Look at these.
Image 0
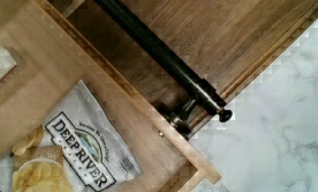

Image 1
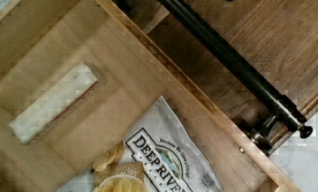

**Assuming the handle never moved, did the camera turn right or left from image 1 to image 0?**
Right.

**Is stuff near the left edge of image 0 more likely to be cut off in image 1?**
No.

